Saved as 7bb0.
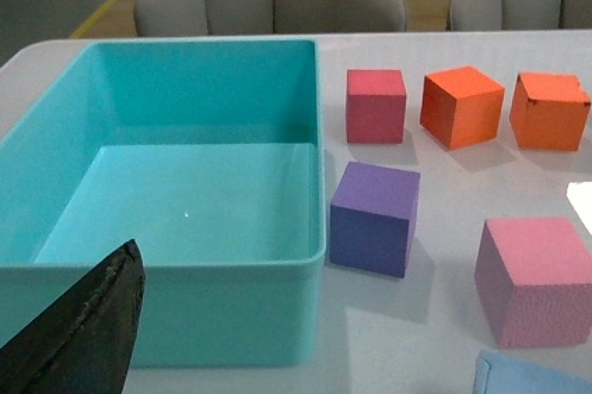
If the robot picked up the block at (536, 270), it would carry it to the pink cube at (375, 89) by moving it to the left in the frame.
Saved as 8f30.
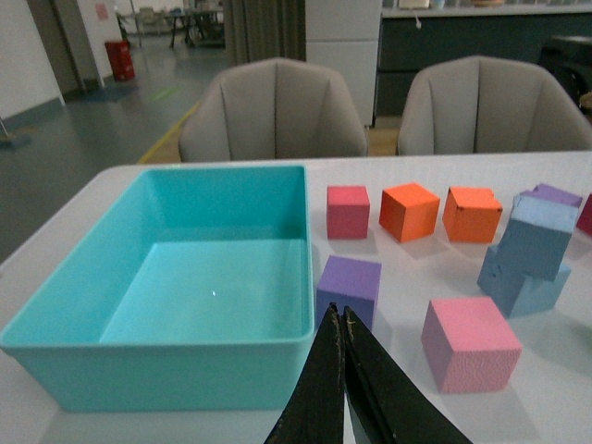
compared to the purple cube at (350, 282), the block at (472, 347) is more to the right in this shot.
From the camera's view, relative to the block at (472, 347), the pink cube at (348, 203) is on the left.
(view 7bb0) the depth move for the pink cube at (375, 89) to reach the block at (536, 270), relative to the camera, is closer
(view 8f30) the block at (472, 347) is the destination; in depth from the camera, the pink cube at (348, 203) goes closer
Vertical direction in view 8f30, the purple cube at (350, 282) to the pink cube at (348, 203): up.
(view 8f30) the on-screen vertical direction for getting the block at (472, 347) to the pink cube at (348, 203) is up
